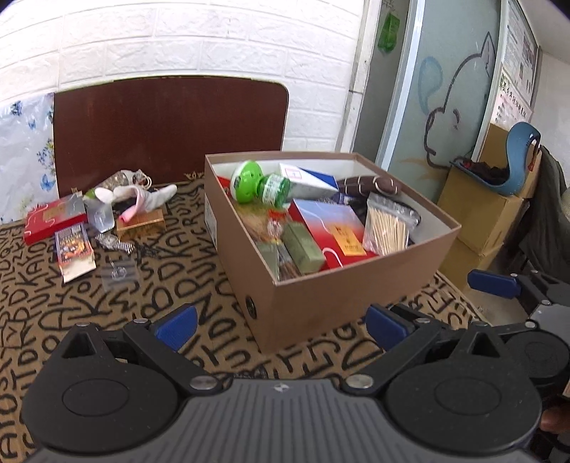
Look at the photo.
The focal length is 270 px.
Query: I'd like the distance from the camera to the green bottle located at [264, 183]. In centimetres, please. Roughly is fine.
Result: 36
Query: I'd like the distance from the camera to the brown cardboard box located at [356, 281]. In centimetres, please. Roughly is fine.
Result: 24
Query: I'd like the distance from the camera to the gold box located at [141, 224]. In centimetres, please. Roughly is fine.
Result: 37
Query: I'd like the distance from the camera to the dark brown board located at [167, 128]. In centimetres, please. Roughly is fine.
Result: 45
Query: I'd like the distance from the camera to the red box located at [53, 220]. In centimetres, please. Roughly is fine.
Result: 34
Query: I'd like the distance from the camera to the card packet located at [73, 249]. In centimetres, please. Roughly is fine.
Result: 31
